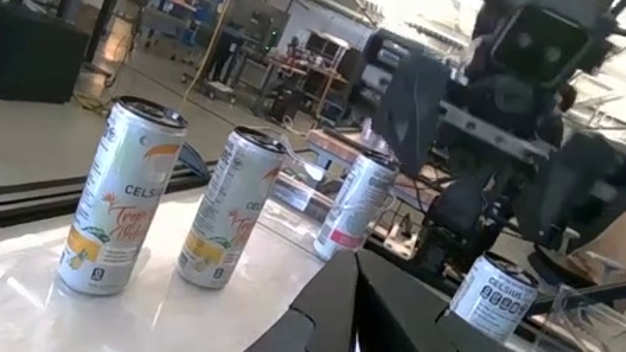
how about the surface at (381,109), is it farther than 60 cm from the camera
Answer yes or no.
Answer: No.
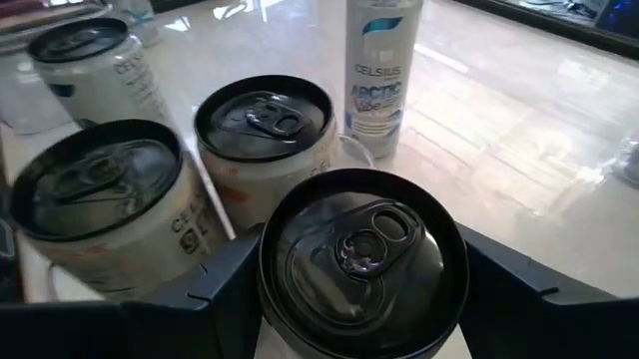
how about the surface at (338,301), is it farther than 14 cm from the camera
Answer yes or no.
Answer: No.
